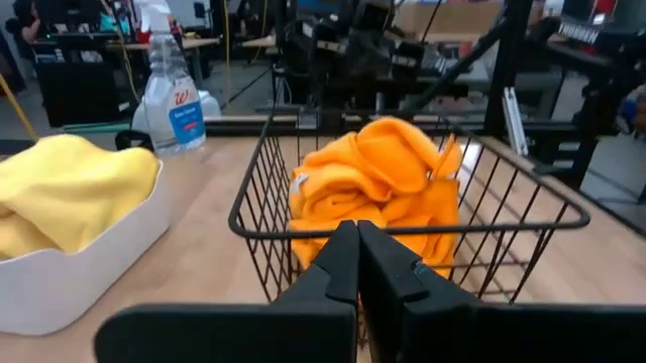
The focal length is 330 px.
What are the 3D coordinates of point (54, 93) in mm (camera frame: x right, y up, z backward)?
(-3277, 1100, -3903)

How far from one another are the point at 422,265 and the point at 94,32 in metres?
5.34

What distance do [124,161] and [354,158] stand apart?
253 mm

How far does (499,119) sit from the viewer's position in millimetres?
712

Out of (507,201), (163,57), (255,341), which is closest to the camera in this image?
(255,341)

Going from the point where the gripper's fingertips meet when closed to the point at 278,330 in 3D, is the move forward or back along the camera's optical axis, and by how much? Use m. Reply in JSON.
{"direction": "back", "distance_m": 0.075}

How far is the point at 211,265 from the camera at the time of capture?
352 mm

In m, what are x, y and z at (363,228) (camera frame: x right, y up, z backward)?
(0.011, -0.013, -0.098)

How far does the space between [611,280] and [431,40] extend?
7.444ft

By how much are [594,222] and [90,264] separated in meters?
0.57

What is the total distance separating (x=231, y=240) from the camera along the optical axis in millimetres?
393

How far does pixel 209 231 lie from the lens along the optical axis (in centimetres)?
40.9

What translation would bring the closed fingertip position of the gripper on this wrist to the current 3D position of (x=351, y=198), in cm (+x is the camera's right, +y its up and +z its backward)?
(1.7, 0.5, -22.5)

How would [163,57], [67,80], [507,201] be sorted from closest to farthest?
[507,201] < [163,57] < [67,80]

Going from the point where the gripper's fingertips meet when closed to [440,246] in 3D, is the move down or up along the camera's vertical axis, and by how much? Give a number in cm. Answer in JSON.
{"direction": "down", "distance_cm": 4.4}

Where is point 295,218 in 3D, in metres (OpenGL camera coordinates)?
(-0.032, -0.036, -0.350)

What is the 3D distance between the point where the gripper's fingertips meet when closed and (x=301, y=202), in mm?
227

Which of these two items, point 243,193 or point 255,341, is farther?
point 243,193

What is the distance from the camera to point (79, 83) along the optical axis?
12.895 ft

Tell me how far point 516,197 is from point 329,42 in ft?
1.21

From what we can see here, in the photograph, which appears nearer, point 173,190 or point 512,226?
point 512,226

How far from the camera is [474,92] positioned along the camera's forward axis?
1057mm

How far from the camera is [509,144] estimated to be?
26.94 inches

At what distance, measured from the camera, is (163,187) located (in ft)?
1.26

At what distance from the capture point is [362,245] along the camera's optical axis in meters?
0.09

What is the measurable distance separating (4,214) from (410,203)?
35.9 centimetres

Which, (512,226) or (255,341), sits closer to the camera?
(255,341)
